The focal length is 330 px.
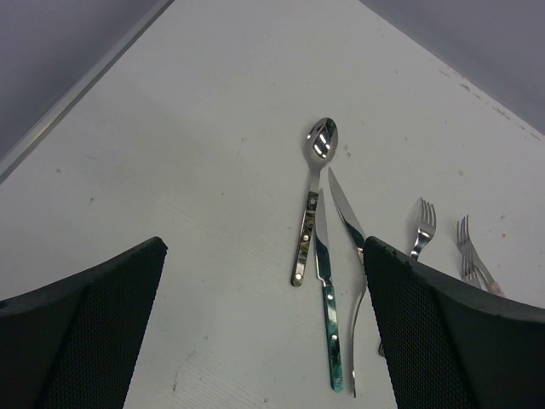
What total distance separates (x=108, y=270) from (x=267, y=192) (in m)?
0.304

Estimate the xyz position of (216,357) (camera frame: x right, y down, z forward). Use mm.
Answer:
(-65, 158, 348)

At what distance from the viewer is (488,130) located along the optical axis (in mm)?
518

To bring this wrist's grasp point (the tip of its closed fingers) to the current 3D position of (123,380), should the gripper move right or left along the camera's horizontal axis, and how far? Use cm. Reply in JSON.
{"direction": "left", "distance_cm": 4.5}

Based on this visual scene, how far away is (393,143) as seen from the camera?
1.534 ft

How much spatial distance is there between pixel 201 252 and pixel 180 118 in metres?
0.164

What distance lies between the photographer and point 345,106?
462 mm

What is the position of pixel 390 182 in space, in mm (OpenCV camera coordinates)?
(153, -33, 451)

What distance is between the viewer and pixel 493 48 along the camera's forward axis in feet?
1.675

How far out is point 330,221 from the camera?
0.417 metres

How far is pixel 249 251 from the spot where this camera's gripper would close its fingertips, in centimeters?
23.7

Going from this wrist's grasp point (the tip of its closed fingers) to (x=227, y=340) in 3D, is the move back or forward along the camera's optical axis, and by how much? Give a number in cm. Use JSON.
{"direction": "forward", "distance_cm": 20.6}

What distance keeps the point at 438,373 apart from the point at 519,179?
1.815 ft

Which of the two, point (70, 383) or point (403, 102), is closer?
point (70, 383)

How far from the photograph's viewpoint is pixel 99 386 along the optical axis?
98mm

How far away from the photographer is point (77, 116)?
37.1cm

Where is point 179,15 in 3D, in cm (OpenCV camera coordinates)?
(-13.0, -25.2, 43.2)

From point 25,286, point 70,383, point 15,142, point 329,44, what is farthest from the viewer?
point 329,44

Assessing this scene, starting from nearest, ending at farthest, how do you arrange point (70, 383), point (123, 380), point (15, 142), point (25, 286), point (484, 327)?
1. point (484, 327)
2. point (70, 383)
3. point (123, 380)
4. point (25, 286)
5. point (15, 142)

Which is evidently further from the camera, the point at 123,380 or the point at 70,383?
the point at 123,380

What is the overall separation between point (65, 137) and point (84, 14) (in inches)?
5.35

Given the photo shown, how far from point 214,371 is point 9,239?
0.245 m

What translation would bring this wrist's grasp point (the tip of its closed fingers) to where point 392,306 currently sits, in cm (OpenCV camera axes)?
(4.7, 0.9, -3.6)

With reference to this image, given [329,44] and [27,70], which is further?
[329,44]

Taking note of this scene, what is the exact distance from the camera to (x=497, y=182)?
0.498 m

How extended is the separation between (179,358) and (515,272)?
46.4 centimetres

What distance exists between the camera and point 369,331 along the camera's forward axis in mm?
395
